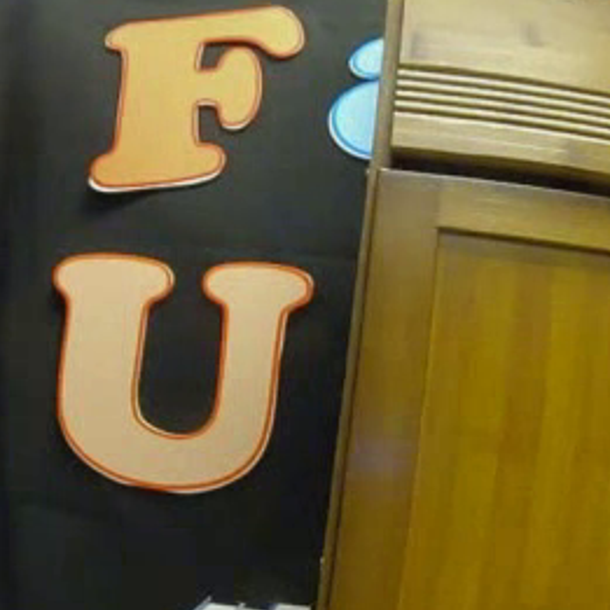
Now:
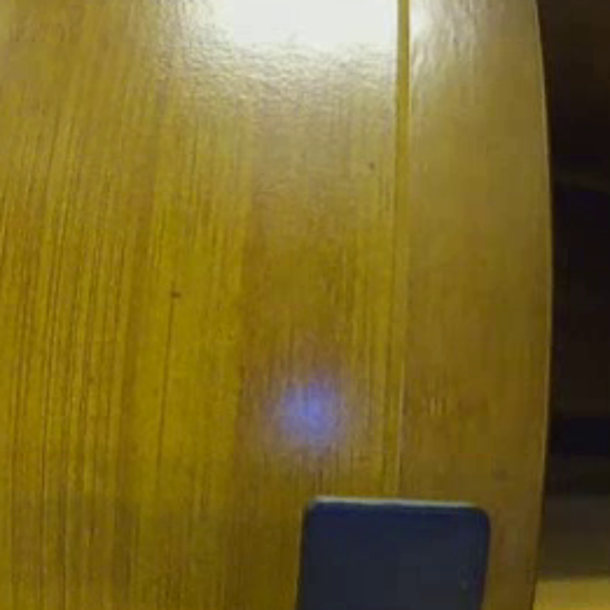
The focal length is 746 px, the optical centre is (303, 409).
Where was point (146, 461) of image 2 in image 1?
out of view
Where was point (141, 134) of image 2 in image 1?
out of view
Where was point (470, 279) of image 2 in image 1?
out of view
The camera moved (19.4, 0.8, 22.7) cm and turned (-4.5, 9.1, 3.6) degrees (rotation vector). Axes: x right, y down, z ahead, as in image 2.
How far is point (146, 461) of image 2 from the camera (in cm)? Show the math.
Same point in image 1: out of view, so can't triangulate
Depth by eye ≈ 15.1 cm
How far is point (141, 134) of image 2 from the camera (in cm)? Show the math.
Same point in image 1: out of view, so can't triangulate
Depth by eye ≈ 14.6 cm
